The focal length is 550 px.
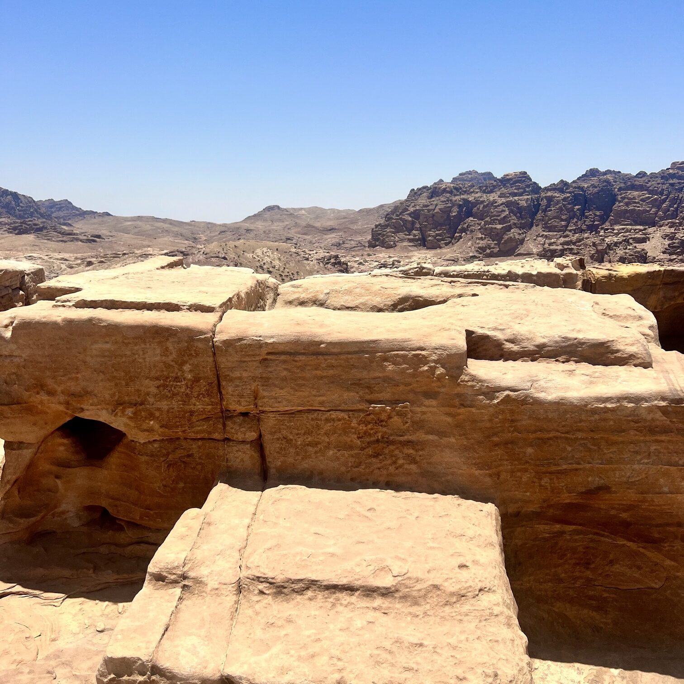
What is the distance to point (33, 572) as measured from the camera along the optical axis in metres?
3.54

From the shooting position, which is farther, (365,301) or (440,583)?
(365,301)

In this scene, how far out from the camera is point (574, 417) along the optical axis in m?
2.92

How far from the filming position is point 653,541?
311 centimetres

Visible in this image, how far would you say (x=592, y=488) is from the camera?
9.92ft

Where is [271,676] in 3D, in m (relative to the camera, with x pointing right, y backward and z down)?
(-0.26, -2.04, 1.25)

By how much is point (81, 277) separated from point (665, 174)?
3199 inches

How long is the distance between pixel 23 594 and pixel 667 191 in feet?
195

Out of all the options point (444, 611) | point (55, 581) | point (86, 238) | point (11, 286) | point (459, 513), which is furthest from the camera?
point (86, 238)

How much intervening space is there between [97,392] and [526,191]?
220 feet

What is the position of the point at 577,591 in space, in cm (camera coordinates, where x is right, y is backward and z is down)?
(139, -324, 147)

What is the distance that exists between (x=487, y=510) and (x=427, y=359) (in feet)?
2.84

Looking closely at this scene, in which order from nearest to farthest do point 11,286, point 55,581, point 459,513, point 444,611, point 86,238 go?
point 444,611 < point 459,513 < point 55,581 < point 11,286 < point 86,238

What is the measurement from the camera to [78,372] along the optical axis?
3305mm

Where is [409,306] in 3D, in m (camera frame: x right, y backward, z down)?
(0.50, -4.11, -0.27)

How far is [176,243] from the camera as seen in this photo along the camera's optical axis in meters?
51.9

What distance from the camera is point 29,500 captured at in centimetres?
375

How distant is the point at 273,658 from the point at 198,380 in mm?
1606

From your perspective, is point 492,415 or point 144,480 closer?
point 492,415

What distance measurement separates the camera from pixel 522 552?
320 centimetres

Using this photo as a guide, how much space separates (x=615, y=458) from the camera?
296 cm

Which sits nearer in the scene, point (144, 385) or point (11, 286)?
point (144, 385)

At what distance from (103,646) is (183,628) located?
1.11 metres
